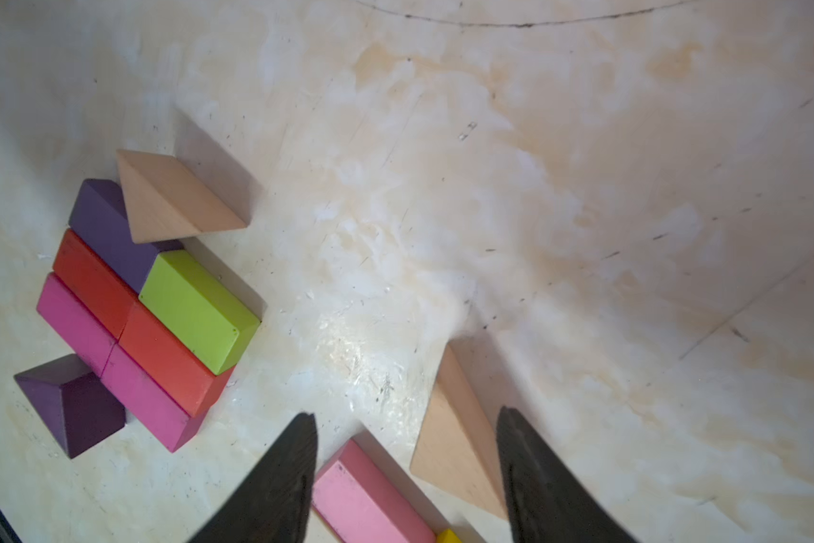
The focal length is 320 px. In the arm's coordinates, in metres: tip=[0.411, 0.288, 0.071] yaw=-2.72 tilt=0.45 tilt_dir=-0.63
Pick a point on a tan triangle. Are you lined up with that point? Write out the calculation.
Tan triangle: at (455, 441)
Where the gripper would land: (435, 354)
Error right in the image ≈ 0.011 m
Error up in the image ≈ -0.026 m
Image right, in the arm's axes = (cos(yaw), sin(yaw)) = (cos(-2.72), sin(-2.72)) = (-0.912, -0.409)
Image up, in the arm's axes = (-sin(yaw), cos(yaw)) = (0.409, -0.912)
Move = error right * image right + error up * image up = 0.011 * (-0.912, -0.409) + (-0.026) * (0.409, -0.912) = (-0.021, 0.019) m
Goal = tip + move = (0.411, 0.288) + (-0.021, 0.019) = (0.390, 0.307) m
Length of the move = sqrt((-0.021)^2 + 0.019^2) = 0.028 m
Lined up (within 0.02 m)? 0.028 >= 0.02, so no
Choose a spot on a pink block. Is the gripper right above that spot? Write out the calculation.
Pink block: at (369, 501)
Where the gripper would land: (435, 354)
Error right in the image ≈ -0.028 m
Error up in the image ≈ -0.063 m
Image right, in the arm's axes = (cos(yaw), sin(yaw)) = (cos(-2.72), sin(-2.72)) = (-0.912, -0.409)
Image up, in the arm's axes = (-sin(yaw), cos(yaw)) = (0.409, -0.912)
Move = error right * image right + error up * image up = -0.028 * (-0.912, -0.409) + (-0.063) * (0.409, -0.912) = (0.000, 0.069) m
Goal = tip + move = (0.411, 0.288) + (0.000, 0.069) = (0.411, 0.357) m
Length of the move = sqrt(0.000^2 + 0.069^2) = 0.069 m
Lined up (within 0.02 m)? 0.069 >= 0.02, so no
